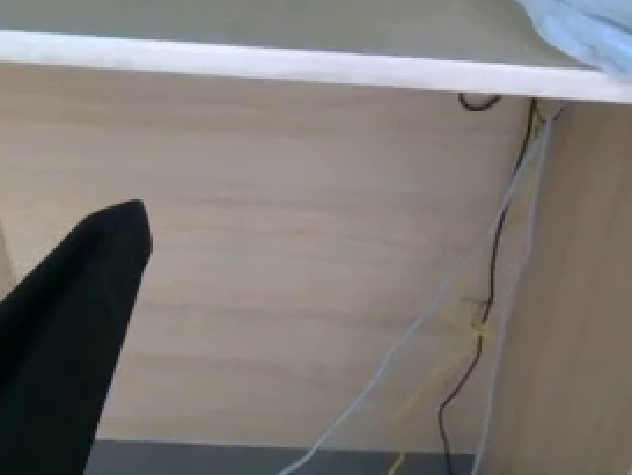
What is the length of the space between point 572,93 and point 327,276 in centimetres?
67.2

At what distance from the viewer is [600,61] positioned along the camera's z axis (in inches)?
14.84

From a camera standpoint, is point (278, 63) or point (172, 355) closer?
point (278, 63)

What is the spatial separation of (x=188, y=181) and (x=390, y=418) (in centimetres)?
50.0

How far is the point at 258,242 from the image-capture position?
1016mm

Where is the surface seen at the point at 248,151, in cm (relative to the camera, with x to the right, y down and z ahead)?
(-7.8, -10.4, 93.4)

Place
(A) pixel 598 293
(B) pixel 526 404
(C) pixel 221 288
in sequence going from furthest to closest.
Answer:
(C) pixel 221 288 > (B) pixel 526 404 > (A) pixel 598 293

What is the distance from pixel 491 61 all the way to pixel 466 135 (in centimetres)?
49.6

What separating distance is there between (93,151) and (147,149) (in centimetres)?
6.7

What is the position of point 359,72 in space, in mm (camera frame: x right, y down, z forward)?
(26, -89, 410)

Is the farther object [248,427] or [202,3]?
[248,427]

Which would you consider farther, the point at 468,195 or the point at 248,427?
the point at 248,427

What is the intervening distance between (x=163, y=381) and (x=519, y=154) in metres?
0.67

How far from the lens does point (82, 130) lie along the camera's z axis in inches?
36.98

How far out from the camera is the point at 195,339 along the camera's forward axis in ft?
3.74

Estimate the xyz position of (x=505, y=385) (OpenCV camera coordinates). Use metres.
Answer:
(0.266, 0.206, 1.013)

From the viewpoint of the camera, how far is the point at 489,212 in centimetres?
94.3

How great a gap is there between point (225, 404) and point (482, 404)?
412 mm

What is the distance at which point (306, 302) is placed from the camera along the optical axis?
3.515ft

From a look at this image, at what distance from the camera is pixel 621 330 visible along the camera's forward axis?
62.6 cm

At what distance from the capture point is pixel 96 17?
43.0 cm

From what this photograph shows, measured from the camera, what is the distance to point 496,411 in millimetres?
1056

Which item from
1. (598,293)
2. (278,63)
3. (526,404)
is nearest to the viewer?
(278,63)
